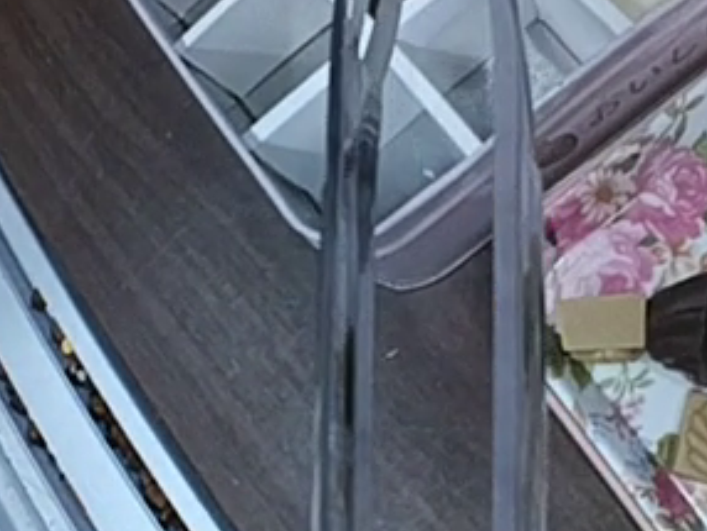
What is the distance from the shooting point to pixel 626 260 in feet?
0.726

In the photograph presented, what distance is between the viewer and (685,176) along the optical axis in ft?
0.722

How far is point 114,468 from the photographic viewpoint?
0.268 metres

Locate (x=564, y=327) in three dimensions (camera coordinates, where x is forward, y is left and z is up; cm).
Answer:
(20.5, -5.3, -1.5)

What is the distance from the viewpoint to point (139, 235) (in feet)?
0.928

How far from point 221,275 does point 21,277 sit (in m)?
0.089

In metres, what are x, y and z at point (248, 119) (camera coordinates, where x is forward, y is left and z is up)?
(0.264, 0.033, 0.046)

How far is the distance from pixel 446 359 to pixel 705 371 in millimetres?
77

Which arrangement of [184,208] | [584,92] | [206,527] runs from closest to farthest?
[584,92] → [206,527] → [184,208]

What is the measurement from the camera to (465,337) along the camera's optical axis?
238 mm

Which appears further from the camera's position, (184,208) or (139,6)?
(184,208)

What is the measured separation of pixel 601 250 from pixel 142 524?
0.552 feet

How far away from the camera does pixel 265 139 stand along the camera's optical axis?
0.705 feet

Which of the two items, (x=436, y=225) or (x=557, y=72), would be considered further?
(x=557, y=72)

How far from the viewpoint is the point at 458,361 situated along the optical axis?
0.778ft

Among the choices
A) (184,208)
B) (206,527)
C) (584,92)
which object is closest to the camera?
(584,92)

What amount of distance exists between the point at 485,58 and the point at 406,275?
66 millimetres

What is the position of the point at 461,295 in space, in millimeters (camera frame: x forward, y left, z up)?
(241, -31, -8)

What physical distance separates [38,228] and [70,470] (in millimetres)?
91

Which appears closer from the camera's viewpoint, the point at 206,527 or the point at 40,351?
the point at 206,527

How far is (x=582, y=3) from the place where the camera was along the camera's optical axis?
0.192 metres

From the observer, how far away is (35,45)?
12.58 inches
